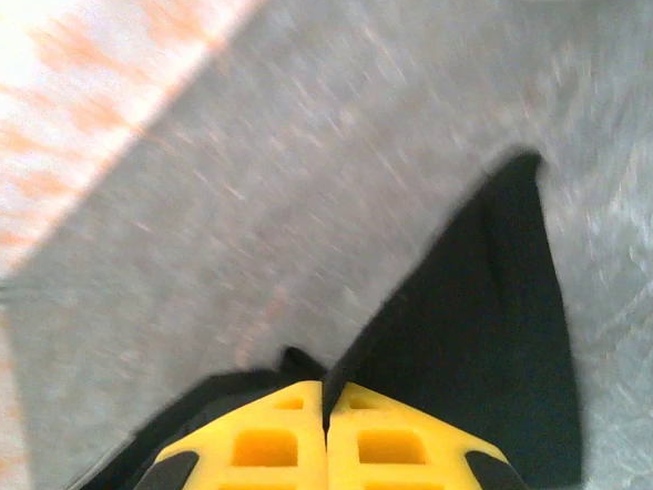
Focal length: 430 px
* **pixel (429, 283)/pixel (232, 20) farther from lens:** Pixel (232, 20)
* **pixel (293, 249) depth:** 34.3 centimeters
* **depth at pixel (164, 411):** 42.1 centimeters
